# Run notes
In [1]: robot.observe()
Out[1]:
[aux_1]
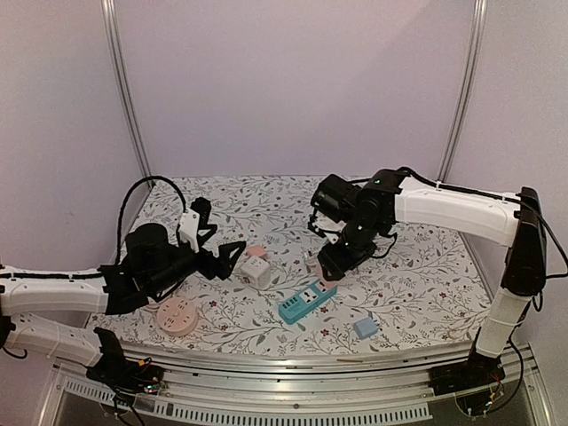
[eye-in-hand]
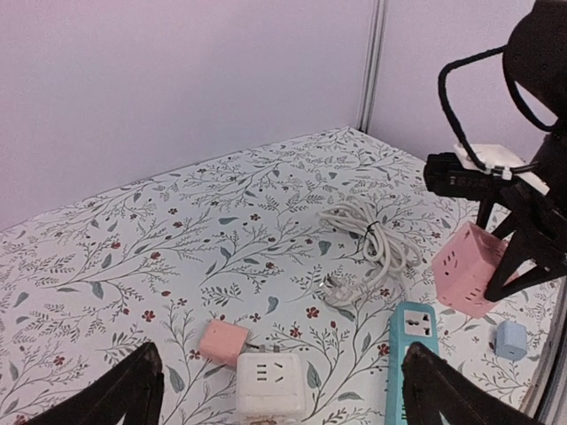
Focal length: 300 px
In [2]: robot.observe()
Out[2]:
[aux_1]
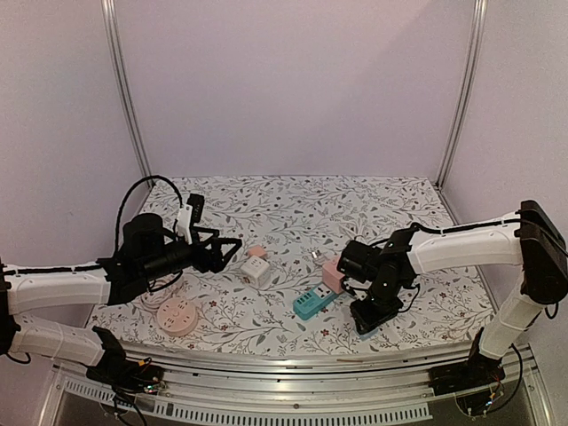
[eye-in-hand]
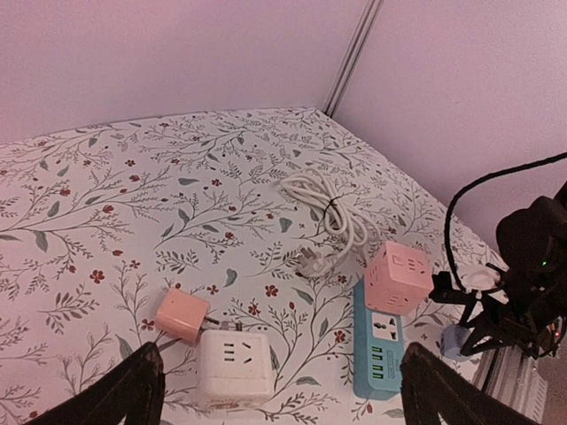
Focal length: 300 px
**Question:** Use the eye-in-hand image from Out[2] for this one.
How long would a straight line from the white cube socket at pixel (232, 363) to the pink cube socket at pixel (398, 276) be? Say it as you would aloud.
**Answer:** nineteen centimetres

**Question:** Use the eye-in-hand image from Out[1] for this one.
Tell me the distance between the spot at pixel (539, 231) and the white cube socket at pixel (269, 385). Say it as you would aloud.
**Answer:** twenty-four centimetres

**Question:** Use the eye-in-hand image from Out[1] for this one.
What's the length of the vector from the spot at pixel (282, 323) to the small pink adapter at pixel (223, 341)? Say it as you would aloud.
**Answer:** eight centimetres

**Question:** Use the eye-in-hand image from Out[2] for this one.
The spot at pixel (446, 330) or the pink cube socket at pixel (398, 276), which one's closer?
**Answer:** the pink cube socket at pixel (398, 276)

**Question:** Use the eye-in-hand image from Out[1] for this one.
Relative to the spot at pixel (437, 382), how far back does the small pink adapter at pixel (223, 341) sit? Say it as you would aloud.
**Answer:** twenty-one centimetres

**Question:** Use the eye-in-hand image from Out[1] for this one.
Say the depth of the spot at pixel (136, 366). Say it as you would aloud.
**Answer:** eight centimetres

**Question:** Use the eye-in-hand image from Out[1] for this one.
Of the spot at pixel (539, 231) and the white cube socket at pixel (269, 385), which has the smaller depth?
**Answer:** the spot at pixel (539, 231)

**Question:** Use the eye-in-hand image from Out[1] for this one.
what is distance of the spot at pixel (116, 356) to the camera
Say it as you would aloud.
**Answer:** twenty-seven centimetres

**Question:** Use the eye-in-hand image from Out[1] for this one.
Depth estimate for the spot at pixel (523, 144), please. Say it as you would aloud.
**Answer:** fifty-four centimetres

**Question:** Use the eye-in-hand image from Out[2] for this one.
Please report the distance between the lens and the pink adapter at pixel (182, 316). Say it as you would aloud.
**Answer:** twenty-six centimetres

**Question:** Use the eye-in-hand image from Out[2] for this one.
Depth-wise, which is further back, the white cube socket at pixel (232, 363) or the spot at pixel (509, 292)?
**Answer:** the spot at pixel (509, 292)

